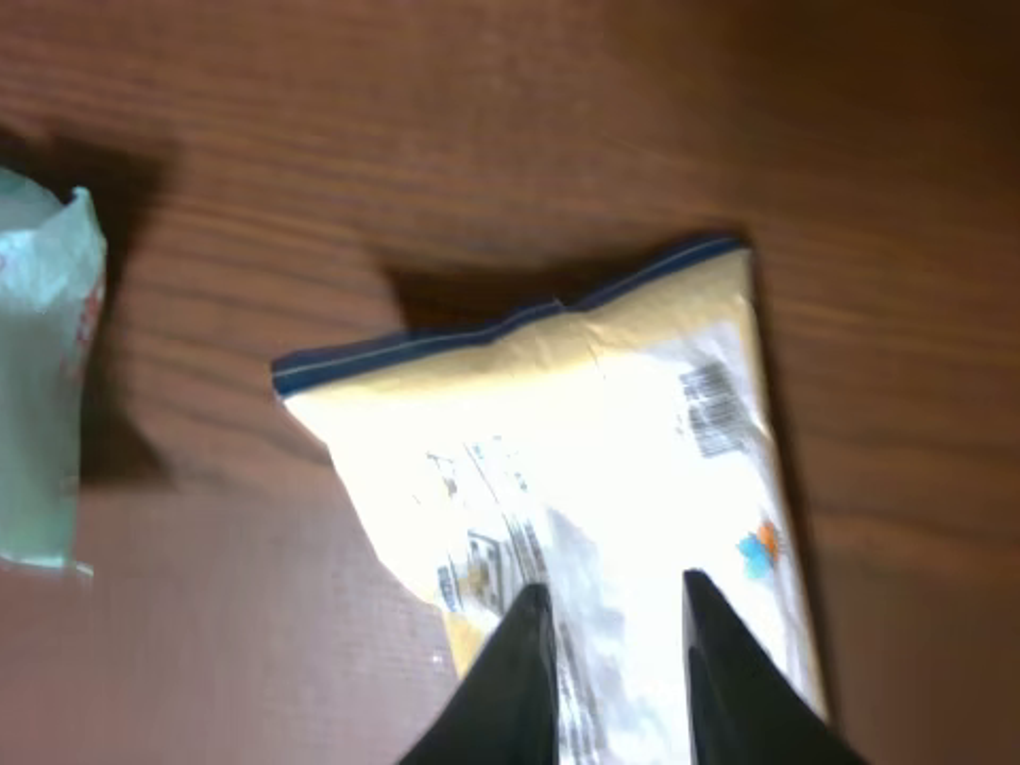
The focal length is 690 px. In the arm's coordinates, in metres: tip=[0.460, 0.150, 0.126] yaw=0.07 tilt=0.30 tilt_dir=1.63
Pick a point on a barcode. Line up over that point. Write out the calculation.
Barcode: at (715, 400)
Spot straight below the gripper: (597, 437)
Offset right in the image: about 0.036 m
Offset up in the image: about 0.013 m
Image right, in the arm's axes = (cos(yaw), sin(yaw)) = (cos(0.07), sin(0.07)) = (0.998, 0.070)
Image up, in the arm's axes = (-sin(yaw), cos(yaw)) = (-0.070, 0.998)
Move = offset right * image right + offset up * image up = 0.036 * (0.998, 0.070) + 0.013 * (-0.070, 0.998) = (0.035, 0.015) m
New position = tip + move = (0.460, 0.150) + (0.035, 0.015) = (0.495, 0.165) m
Length of the move = sqrt(0.035^2 + 0.015^2) = 0.038 m
Lined up before the move (within 0.02 m)? 0.038 >= 0.02, so no
